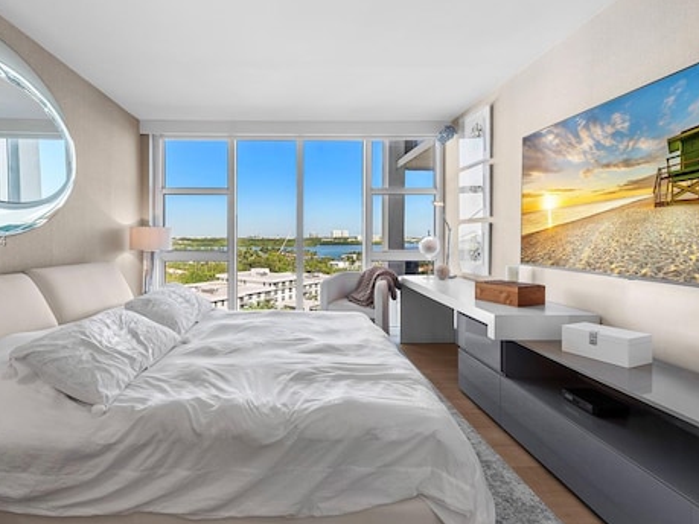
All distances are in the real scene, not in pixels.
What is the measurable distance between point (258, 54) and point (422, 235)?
3060mm

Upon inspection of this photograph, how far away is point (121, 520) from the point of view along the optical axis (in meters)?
1.55

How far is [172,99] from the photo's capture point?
409cm

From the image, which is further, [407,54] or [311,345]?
[407,54]

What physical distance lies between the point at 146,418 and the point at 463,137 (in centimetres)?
414

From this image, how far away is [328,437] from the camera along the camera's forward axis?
5.29ft

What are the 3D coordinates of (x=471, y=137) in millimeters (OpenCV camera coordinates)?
(1173, -1228, 4512)

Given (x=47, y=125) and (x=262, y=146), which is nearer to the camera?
(x=47, y=125)

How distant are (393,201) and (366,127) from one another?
0.95 metres

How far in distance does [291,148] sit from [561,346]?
3686 mm

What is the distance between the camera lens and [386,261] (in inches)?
215

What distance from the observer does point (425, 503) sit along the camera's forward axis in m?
1.63

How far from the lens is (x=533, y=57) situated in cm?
334

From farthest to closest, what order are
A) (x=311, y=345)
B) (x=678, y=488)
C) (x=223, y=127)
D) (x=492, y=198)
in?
1. (x=223, y=127)
2. (x=492, y=198)
3. (x=311, y=345)
4. (x=678, y=488)

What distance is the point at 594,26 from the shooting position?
9.04 ft

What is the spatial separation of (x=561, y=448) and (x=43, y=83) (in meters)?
3.72

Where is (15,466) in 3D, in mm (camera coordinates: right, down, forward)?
(-1169, 718, 1475)

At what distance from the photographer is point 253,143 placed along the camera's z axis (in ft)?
17.0

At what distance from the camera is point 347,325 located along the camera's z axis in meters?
3.02

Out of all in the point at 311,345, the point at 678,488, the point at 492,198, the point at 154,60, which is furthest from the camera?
the point at 492,198

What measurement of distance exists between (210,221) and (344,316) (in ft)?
8.54

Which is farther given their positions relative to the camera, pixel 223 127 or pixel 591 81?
pixel 223 127

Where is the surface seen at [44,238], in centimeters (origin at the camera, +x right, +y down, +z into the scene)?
(-209, -16, 284)
